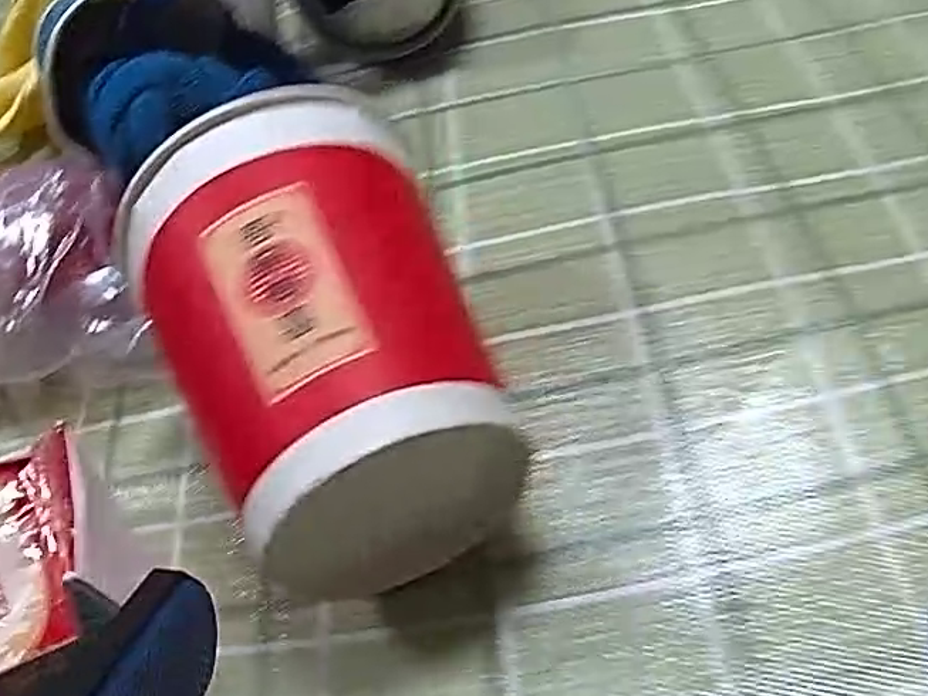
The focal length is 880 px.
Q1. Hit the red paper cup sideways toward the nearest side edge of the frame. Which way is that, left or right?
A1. Left.

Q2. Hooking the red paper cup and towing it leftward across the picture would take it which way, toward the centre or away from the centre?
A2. Away from the centre.

